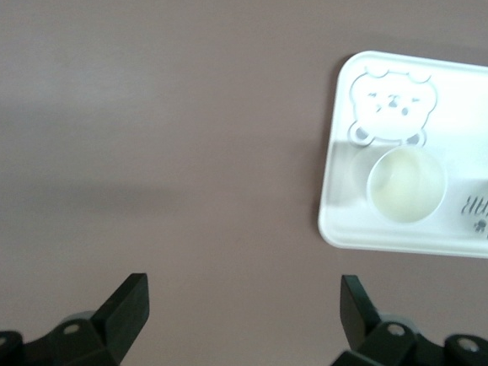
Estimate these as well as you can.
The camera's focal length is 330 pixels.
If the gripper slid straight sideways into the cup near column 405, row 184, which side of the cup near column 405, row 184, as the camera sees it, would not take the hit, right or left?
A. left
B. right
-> B
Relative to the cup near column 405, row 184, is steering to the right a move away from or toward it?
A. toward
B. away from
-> A
